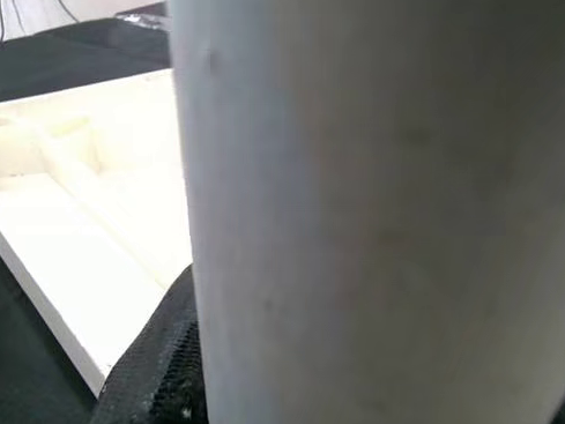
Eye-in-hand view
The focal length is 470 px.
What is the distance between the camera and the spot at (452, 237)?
4.5 cm
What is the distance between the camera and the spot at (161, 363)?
6.0 cm
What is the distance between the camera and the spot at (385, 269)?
4.8 cm
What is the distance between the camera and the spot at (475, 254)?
4.6 cm
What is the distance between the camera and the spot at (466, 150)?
4.2 cm
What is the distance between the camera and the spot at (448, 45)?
3.9 cm
